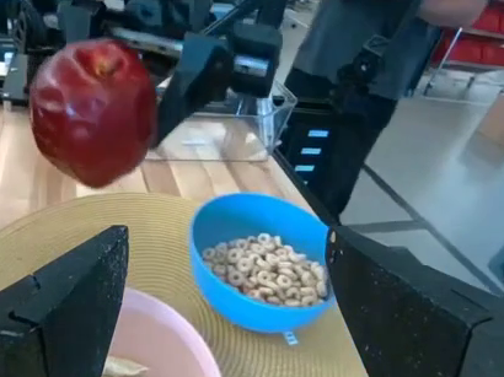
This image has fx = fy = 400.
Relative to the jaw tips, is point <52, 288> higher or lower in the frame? lower
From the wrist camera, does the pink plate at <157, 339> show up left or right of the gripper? left
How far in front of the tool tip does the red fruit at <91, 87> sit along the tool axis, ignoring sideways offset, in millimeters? 109 mm
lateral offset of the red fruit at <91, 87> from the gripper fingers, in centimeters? left: 6.4 cm
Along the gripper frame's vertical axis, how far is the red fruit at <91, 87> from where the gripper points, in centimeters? up: 2.8 cm
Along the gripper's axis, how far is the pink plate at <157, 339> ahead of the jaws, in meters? 0.170 m
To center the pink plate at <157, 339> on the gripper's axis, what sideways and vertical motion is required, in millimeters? left: 43 mm, down: 188 mm
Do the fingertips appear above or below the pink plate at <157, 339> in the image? above
